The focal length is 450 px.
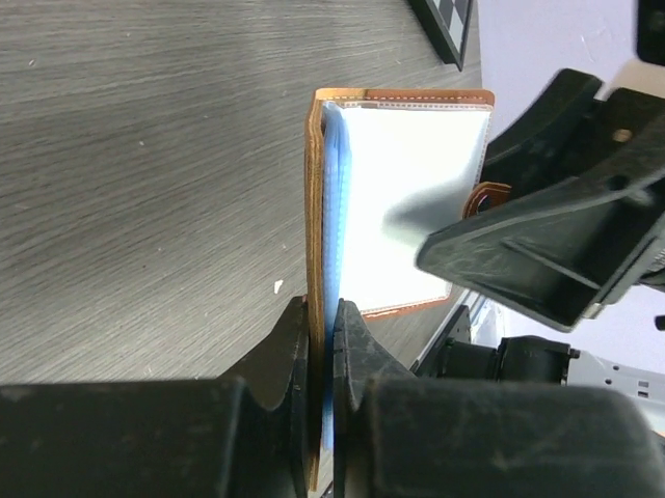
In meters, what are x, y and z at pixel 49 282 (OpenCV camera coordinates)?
(-0.119, 0.014, 0.185)

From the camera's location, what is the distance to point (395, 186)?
0.582 feet

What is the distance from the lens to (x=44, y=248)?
0.600 feet

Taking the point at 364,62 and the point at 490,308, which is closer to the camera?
the point at 364,62

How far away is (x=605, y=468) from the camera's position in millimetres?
30

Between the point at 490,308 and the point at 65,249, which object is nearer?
the point at 65,249

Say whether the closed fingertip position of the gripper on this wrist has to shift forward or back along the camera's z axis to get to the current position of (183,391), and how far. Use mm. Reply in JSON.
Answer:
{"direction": "back", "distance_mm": 115}

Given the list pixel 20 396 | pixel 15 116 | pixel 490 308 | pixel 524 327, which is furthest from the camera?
pixel 524 327

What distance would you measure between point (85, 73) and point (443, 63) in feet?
1.443

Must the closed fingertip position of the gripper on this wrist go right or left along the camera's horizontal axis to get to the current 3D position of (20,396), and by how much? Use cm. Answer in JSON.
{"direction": "left", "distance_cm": 1.9}

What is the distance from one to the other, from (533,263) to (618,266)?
0.106 ft

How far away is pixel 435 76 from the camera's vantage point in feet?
1.692

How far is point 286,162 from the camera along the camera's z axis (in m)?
0.308

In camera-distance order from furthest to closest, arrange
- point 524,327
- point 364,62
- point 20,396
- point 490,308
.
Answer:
point 524,327
point 490,308
point 364,62
point 20,396

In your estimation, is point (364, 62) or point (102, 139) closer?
point (102, 139)

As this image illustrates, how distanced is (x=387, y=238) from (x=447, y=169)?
0.121 feet

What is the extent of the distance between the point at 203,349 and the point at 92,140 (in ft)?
0.412

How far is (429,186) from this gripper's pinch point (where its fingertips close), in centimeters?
7.1

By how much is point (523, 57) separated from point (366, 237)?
59.5 centimetres

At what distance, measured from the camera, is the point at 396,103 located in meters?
0.163

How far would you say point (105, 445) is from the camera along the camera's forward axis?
1.21 inches

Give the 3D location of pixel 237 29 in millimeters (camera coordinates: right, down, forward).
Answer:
(-56, -130, 263)

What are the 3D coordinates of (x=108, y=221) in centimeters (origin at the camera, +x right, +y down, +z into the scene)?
(-10.3, -1.3, 20.5)

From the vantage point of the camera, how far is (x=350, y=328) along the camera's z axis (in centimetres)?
10.9

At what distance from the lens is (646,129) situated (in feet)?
0.576

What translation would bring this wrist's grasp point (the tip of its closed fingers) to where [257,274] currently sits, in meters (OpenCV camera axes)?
(-0.044, -0.002, 0.140)
